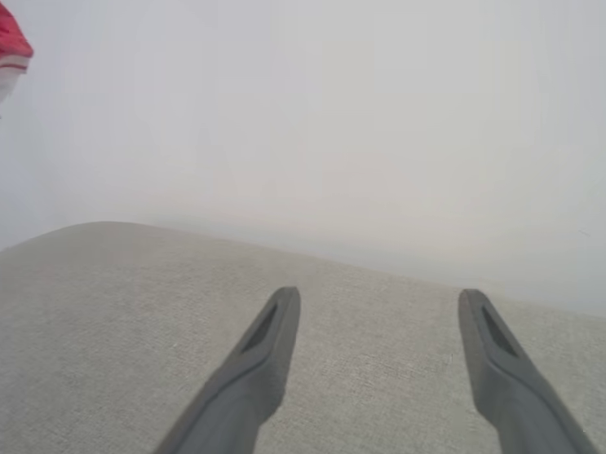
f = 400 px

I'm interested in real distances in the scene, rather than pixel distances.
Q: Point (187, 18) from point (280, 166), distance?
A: 22.6 cm
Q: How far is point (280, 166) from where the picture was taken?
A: 59.5 cm
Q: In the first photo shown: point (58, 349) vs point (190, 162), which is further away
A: Point (190, 162)
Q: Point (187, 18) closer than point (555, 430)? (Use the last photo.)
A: No
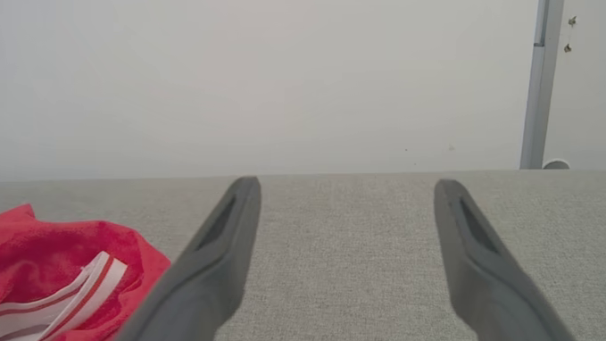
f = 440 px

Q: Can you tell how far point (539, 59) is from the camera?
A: 58.2 cm
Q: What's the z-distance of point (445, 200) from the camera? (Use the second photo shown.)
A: 9.5 cm
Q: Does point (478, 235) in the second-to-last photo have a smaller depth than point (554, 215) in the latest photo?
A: No
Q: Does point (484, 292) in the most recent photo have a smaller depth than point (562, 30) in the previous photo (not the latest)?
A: Yes
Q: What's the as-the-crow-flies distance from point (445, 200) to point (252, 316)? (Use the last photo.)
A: 23.3 cm
